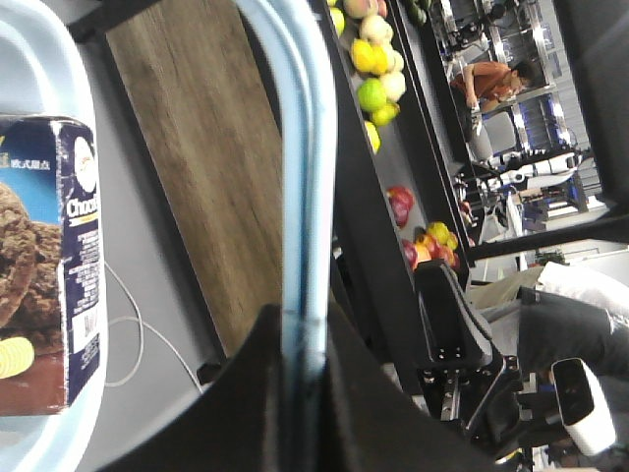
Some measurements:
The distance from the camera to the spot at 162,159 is 51.7 inches.
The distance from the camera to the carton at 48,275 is 7.5 inches.
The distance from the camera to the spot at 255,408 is 2.8 inches.
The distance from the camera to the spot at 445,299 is 14.3 inches.
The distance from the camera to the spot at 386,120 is 49.4 inches.
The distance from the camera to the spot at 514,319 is 76.4 inches.
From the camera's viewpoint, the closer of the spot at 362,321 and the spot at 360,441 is the spot at 360,441.
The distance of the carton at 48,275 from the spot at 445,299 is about 10.7 inches.
